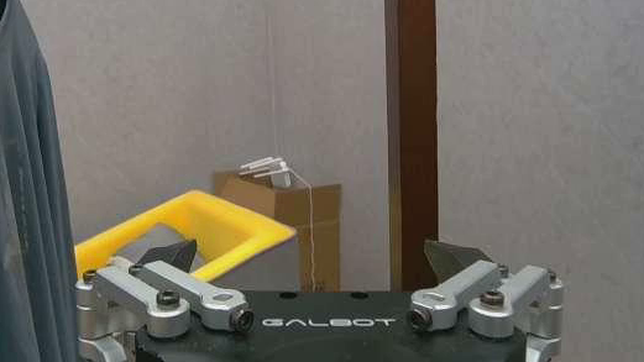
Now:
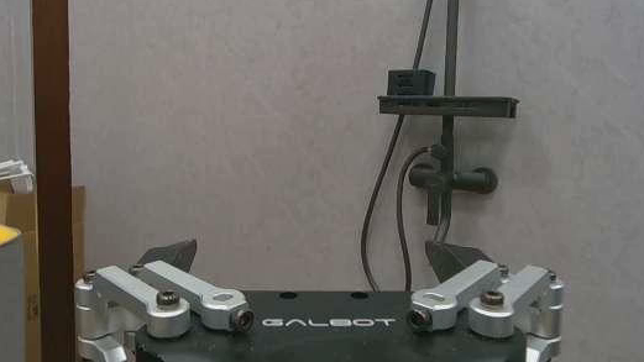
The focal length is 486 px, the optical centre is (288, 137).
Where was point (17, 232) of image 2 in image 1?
[293, 231]
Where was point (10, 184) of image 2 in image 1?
[270, 180]
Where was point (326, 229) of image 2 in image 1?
out of view
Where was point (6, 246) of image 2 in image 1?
[286, 243]
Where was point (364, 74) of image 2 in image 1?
out of view
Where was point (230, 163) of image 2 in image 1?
[514, 165]
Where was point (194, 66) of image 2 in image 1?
[466, 55]
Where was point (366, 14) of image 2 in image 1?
out of view
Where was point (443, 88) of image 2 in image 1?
out of view
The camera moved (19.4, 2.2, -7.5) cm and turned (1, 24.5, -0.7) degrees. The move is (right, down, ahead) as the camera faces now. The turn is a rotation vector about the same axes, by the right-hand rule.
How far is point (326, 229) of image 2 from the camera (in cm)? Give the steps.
Same point in image 1: out of view, so can't triangulate
Depth by eye ≈ 131.8 cm
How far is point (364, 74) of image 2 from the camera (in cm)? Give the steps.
Same point in image 1: out of view, so can't triangulate
Depth by eye ≈ 124.1 cm
